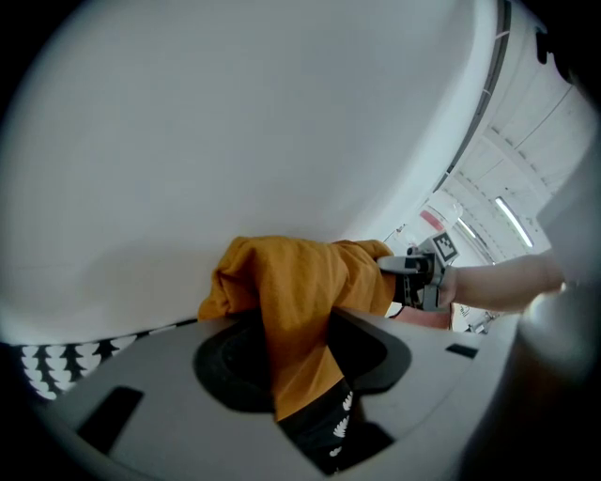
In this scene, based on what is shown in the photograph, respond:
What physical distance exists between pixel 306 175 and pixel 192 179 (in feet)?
0.291

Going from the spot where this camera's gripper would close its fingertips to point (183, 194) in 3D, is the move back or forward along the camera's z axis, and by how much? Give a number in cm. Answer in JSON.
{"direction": "back", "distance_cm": 4.3}

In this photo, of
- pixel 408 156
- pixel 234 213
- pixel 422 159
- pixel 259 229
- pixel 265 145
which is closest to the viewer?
pixel 265 145

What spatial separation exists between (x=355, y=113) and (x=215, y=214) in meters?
0.142

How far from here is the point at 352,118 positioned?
98mm

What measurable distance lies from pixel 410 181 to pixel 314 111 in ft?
1.711

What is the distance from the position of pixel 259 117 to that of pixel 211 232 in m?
0.084

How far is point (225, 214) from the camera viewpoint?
0.096 m

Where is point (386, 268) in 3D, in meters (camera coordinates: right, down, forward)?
(0.149, 0.049, 0.222)

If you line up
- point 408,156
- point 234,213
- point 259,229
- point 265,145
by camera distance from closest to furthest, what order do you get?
1. point 265,145
2. point 234,213
3. point 259,229
4. point 408,156

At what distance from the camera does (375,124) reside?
0.117m

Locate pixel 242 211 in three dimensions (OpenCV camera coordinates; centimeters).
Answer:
(-4.5, -2.2, 10.4)

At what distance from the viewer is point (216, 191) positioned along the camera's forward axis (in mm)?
79

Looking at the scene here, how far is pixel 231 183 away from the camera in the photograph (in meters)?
0.083

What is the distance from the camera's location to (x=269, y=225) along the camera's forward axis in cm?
13.5

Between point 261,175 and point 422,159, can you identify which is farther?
point 422,159

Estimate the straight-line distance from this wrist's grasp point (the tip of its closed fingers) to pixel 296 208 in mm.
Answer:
93

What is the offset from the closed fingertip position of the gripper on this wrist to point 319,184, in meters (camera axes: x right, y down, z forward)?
(0.012, -0.110, 0.029)

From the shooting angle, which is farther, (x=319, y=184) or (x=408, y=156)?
(x=408, y=156)

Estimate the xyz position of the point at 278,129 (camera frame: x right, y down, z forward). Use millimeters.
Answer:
(-14, -69, 75)

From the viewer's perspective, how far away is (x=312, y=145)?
9.8cm

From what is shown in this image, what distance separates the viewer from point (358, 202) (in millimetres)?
234

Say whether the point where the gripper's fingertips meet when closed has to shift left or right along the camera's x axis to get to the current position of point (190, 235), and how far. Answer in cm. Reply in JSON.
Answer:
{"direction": "left", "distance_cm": 8.5}

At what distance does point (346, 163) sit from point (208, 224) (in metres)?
0.144

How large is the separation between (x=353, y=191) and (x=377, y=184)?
0.085m

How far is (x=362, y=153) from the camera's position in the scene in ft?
0.468

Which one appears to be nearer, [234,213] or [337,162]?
[234,213]
